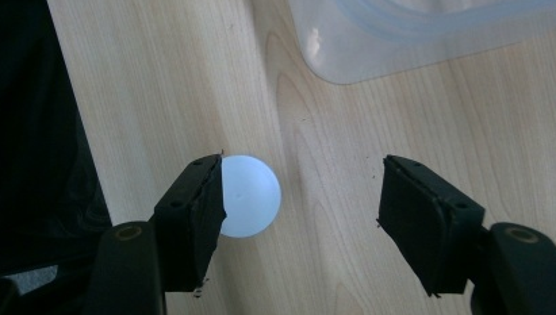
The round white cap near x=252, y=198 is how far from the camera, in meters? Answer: 0.190
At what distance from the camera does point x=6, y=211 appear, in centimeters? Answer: 26.7
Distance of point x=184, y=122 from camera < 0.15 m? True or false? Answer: False.
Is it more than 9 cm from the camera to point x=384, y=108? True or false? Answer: True.
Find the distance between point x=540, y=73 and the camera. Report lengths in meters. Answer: 0.207
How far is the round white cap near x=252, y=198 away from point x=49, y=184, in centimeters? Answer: 22.1
